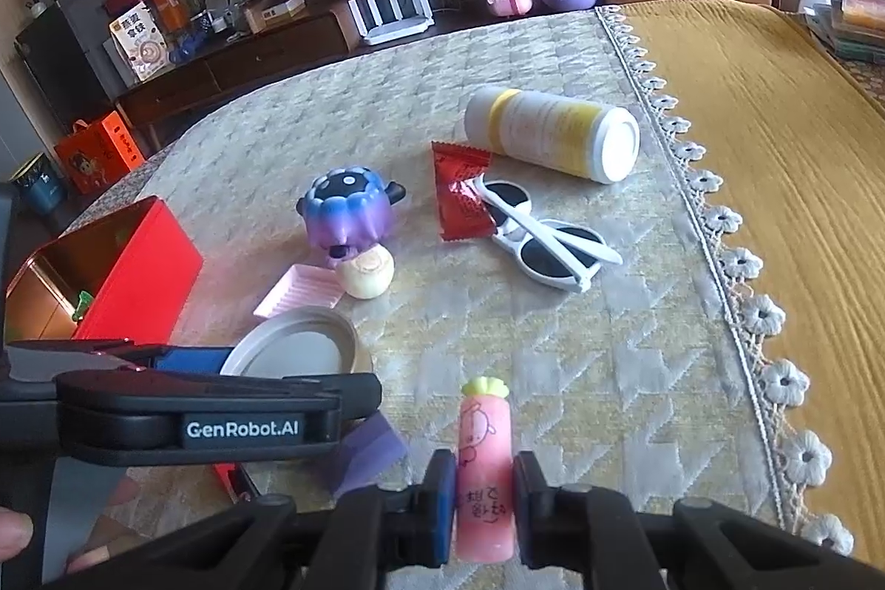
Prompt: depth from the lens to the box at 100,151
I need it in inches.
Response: It's 73.1 in away.

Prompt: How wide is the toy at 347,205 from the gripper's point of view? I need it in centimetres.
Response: About 5.3 cm across.

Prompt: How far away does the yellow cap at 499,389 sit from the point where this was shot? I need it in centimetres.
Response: About 15.5 cm.

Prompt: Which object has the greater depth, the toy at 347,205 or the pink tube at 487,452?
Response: Looks like the toy.

